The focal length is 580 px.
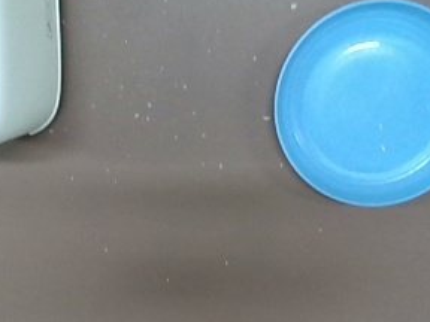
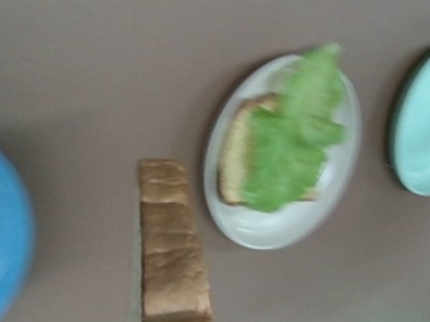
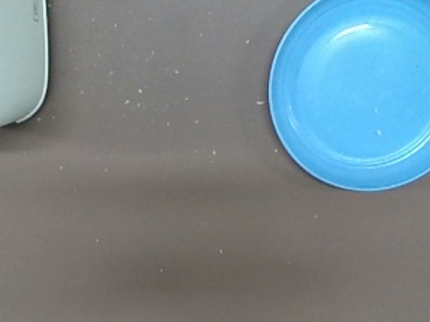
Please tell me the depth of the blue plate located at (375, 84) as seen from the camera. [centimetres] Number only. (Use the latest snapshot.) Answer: 56.8
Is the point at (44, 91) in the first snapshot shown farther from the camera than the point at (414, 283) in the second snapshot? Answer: no
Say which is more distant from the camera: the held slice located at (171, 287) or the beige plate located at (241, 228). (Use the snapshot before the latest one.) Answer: beige plate
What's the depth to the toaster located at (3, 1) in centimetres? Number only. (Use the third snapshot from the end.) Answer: 44.5
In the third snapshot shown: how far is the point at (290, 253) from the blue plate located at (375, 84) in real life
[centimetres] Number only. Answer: 19.5
